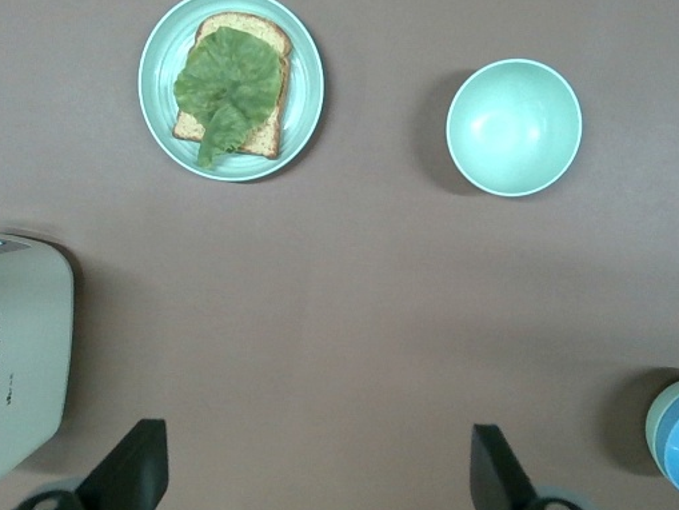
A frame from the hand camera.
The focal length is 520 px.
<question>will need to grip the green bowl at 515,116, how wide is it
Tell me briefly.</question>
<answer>13.3 cm or so.</answer>
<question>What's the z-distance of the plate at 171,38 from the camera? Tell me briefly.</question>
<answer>The plate at 171,38 sits about 55.2 cm away.</answer>
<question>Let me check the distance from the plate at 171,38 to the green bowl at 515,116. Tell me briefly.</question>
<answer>Looks like 37.9 cm.</answer>
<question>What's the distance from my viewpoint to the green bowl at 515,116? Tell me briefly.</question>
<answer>I'd estimate 55.3 cm.</answer>
